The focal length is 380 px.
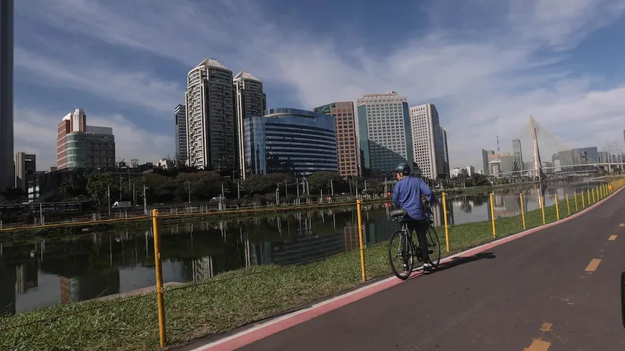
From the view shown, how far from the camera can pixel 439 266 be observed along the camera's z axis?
25.2 ft

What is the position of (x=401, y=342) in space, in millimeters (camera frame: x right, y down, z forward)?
(905, 1693, 3813)

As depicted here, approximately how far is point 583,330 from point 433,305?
5.34ft

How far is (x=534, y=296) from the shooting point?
5136 millimetres

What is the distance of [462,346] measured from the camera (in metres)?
3.63

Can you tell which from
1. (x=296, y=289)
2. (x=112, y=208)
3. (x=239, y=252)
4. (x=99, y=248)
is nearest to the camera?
(x=296, y=289)

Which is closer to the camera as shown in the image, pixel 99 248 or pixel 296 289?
pixel 296 289

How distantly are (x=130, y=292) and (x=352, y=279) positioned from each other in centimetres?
643

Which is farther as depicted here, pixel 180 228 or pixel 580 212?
pixel 180 228

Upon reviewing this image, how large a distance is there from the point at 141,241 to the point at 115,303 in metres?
35.7

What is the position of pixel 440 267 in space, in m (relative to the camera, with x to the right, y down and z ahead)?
(2.61, 1.87, 7.66)

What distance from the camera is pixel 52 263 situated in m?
27.9

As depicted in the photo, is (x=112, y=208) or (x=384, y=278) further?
(x=112, y=208)

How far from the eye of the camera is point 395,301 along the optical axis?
5.31 m

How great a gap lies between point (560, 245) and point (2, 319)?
41.2ft

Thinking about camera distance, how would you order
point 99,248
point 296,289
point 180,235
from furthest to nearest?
point 180,235 → point 99,248 → point 296,289

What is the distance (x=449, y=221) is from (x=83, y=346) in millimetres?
32332

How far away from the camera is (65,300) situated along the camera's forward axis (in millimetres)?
14398

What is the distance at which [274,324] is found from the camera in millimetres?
4661

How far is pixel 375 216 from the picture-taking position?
5347 centimetres

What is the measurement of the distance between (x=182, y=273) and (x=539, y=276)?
17.4 meters

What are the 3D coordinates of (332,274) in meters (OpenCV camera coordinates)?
(0.42, 2.05, 7.75)

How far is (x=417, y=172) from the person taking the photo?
24.4 ft
